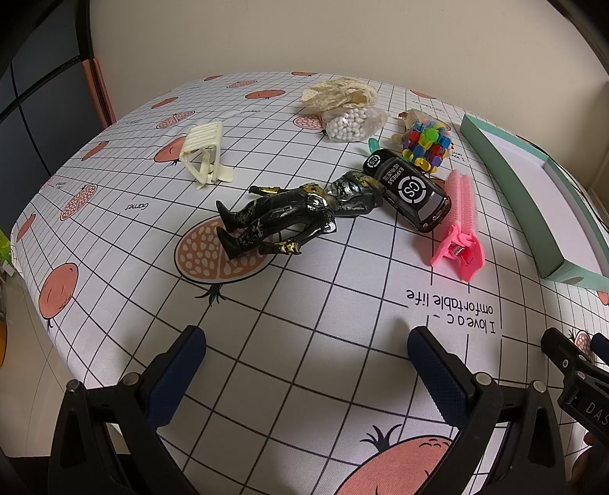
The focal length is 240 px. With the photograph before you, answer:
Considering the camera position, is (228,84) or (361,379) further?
(228,84)

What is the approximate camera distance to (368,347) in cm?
11.0

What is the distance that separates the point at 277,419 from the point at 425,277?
0.382ft

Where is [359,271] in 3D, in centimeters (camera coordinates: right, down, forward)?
(3.3, 1.4, 13.8)

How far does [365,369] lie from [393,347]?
0.02 meters

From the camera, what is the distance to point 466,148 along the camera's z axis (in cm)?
25.9

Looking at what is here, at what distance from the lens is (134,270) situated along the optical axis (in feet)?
0.46

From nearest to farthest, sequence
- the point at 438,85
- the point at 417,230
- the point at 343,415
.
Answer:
1. the point at 343,415
2. the point at 417,230
3. the point at 438,85

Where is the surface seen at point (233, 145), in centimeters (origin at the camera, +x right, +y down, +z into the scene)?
(-7.8, -11.3, 23.9)

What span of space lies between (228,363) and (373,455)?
0.09 meters

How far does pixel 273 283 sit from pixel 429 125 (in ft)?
0.66

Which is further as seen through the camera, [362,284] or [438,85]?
[438,85]

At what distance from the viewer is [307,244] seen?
0.494 feet

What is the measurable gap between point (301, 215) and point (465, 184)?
138 millimetres

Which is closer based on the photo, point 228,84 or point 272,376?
point 272,376

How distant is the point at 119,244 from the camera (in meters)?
0.15

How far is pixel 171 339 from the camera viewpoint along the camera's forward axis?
0.11 m

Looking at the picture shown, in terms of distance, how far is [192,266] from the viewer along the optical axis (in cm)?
14.1

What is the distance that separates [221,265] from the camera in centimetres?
14.2

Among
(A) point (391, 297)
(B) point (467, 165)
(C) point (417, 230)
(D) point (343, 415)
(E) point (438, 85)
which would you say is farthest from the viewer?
(E) point (438, 85)

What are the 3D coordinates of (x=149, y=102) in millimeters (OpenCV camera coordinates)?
(-444, -427, 485)

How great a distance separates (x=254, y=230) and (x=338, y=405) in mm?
103

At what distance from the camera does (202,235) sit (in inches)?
6.20
